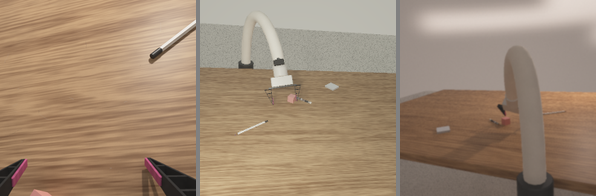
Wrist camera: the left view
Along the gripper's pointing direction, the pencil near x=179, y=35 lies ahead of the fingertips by 7 cm.
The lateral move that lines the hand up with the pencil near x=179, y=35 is 11 cm right.
